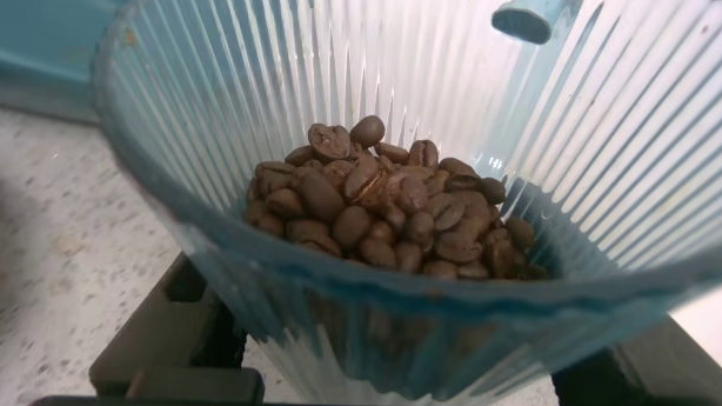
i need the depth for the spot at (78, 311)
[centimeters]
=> 17.2 centimeters
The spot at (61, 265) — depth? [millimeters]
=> 175 millimeters
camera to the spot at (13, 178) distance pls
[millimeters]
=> 176 millimeters
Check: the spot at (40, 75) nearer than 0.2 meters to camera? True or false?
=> true
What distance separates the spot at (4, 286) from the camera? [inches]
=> 6.3 inches
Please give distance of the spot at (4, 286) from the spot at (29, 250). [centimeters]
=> 1.8 centimeters
